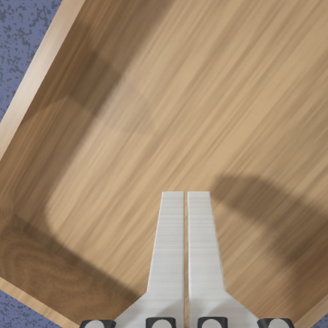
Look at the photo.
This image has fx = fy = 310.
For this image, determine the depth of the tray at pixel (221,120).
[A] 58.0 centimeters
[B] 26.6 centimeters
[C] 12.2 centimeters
[C] 12.2 centimeters
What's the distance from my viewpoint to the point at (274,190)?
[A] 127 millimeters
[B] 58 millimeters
[A] 127 millimeters
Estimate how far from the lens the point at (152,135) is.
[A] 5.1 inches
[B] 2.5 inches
[A] 5.1 inches
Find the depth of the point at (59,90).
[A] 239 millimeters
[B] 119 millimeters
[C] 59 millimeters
[B] 119 millimeters
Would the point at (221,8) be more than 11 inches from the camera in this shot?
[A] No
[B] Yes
[A] No
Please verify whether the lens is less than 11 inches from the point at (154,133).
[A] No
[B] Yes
[B] Yes
